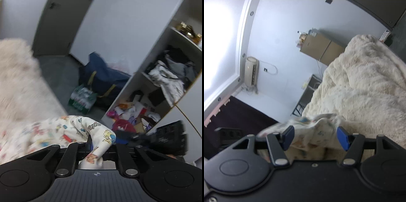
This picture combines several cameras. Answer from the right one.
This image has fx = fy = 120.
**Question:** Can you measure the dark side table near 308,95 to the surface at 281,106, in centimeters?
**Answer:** 110.4

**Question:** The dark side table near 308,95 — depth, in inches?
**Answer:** 92.6

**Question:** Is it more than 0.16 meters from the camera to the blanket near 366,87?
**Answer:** Yes.

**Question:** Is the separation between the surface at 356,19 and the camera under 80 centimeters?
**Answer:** No.

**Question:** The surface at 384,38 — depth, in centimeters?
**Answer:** 123.3

